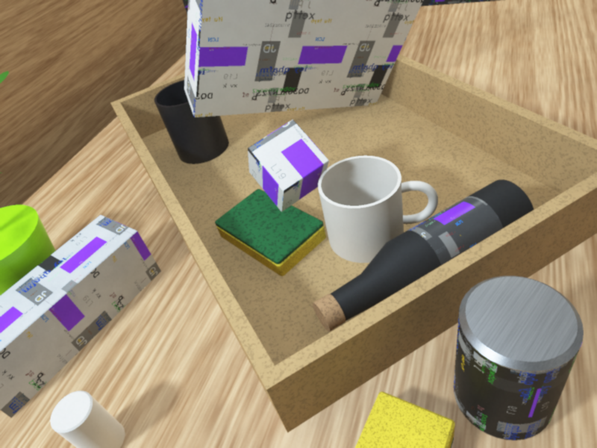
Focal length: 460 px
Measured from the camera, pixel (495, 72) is 0.740 meters away.
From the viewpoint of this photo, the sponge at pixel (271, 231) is 0.524 meters away.
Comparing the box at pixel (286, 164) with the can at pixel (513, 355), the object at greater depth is the box.
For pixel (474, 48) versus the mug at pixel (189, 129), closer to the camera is the mug at pixel (189, 129).
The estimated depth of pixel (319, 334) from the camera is 0.445 meters.
